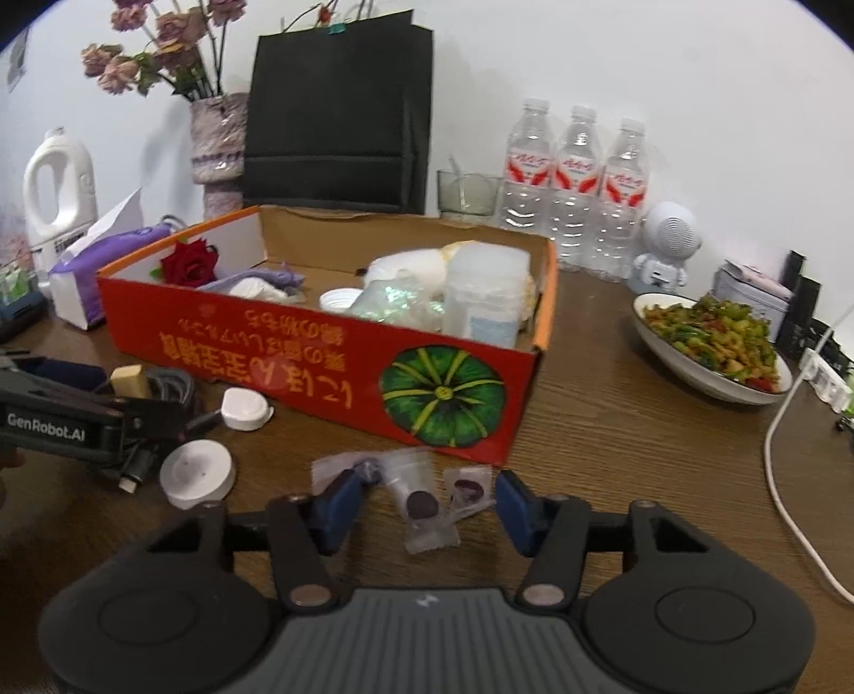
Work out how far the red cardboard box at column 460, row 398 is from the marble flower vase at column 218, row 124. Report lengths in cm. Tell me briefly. ~59.0 centimeters
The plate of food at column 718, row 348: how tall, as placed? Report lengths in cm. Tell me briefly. It stands 6.3 centimeters high.
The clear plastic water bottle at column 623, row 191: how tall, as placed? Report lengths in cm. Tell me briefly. It's 20.8 centimeters tall.
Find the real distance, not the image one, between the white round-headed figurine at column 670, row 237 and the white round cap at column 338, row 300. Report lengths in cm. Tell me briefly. I get 40.4 centimeters.
